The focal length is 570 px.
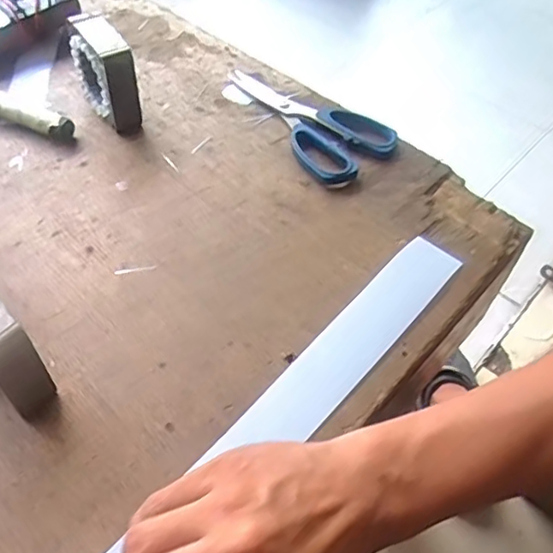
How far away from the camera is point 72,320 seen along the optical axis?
0.39 m

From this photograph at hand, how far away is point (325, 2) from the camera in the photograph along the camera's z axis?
2.16 m

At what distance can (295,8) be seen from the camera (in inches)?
84.57

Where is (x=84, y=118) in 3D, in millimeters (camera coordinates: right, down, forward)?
(-173, -143, 517)

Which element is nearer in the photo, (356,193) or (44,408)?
(44,408)

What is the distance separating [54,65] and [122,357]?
35.3 cm

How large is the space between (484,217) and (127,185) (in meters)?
0.29

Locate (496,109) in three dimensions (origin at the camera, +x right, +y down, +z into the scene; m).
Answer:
(0.647, -0.493, 1.688)

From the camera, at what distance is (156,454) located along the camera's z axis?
33.3 centimetres

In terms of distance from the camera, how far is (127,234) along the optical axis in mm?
435

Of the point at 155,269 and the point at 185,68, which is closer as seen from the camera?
the point at 155,269

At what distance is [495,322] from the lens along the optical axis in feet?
3.84

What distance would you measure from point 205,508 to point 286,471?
1.71 inches

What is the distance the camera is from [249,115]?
537mm

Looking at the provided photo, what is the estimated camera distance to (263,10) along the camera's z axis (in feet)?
7.11

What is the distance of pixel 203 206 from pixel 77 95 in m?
0.19

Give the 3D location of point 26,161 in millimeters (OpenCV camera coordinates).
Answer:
(-210, -96, 480)

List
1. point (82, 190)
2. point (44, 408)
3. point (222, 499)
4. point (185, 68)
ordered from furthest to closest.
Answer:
point (185, 68) > point (82, 190) > point (44, 408) > point (222, 499)

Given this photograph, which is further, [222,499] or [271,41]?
[271,41]

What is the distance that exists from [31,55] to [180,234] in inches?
11.20

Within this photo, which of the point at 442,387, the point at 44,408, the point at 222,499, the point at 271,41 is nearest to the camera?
the point at 222,499

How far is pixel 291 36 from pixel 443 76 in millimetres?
609

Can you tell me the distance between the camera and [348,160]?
0.49 m
